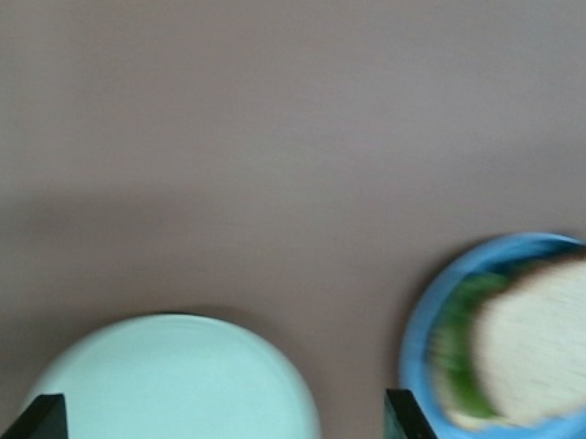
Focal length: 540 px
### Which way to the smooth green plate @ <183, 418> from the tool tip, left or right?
left

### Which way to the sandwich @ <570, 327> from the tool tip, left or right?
right

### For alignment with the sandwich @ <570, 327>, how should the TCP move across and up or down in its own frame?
right by 22.9 cm, down by 4.6 cm

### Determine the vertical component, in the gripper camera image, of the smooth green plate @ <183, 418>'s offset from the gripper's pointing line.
down by 11.5 cm

